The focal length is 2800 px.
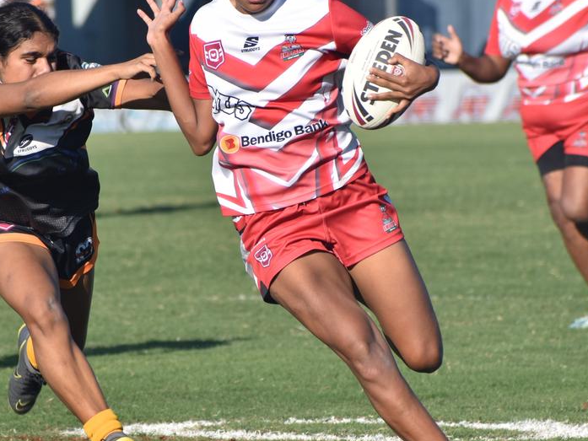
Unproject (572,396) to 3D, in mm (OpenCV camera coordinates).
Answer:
(1343, 850, 13549)

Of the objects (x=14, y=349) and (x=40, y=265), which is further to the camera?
(x=14, y=349)

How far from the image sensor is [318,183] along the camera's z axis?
32.7 feet

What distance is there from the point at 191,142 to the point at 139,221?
63.7ft

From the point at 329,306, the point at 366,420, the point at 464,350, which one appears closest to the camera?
the point at 329,306

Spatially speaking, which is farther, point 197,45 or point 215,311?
point 215,311

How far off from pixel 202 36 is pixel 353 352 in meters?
1.45

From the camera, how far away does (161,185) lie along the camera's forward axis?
36941 mm

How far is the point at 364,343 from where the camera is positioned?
9.36m

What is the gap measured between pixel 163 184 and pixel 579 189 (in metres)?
21.1

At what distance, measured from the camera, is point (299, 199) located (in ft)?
32.6

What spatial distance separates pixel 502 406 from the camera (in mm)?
13246

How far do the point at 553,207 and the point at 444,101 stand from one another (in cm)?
4270

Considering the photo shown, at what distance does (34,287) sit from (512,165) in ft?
96.4

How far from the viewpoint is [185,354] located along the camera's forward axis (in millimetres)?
16357

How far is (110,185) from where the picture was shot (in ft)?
121

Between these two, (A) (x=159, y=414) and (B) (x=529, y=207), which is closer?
(A) (x=159, y=414)

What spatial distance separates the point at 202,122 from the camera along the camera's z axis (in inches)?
400

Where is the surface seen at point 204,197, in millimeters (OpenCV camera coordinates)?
(-1082, -276, 33891)

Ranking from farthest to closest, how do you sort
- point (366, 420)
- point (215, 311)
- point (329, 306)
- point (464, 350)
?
point (215, 311), point (464, 350), point (366, 420), point (329, 306)

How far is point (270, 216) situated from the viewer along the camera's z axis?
10.0 metres

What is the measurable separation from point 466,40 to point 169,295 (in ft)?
180

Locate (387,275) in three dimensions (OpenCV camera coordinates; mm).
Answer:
(328, 192, 9822)
